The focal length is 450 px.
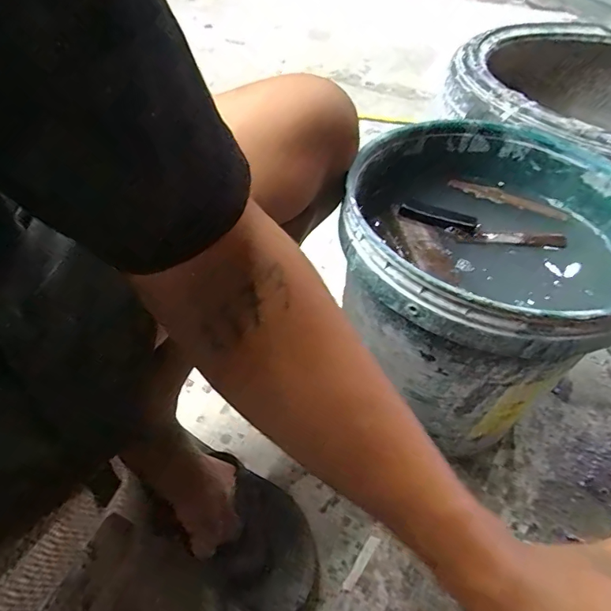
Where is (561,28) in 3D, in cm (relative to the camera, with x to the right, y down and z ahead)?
(57.6, -62.4, 100.4)

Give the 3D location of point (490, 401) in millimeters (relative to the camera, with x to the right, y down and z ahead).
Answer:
(188, 97, 454)

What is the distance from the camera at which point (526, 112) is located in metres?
0.724

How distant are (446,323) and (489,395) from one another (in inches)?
5.04

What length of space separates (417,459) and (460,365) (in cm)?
20.9

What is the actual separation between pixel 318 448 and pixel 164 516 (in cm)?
29.9

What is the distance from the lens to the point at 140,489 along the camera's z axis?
458mm

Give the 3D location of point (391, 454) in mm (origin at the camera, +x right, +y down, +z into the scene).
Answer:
(43, 74, 222)

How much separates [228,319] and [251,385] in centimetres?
3.8

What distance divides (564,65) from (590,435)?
0.721m

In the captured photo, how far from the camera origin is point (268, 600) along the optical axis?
45.9 cm

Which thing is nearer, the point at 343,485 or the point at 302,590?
the point at 343,485

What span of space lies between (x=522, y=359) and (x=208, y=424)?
0.410m

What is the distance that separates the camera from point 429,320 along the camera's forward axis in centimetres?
37.1

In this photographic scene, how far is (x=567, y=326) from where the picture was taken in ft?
1.119

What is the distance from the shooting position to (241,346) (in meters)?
0.227

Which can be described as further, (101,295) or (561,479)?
(561,479)

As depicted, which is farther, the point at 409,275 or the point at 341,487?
the point at 409,275

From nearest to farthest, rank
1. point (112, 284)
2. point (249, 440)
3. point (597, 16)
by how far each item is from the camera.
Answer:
point (112, 284) < point (249, 440) < point (597, 16)

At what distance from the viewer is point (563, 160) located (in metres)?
0.514

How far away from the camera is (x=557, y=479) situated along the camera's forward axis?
58.7 centimetres

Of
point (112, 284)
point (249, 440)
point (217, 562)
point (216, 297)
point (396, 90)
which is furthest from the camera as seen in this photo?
point (396, 90)

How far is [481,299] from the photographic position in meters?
0.339
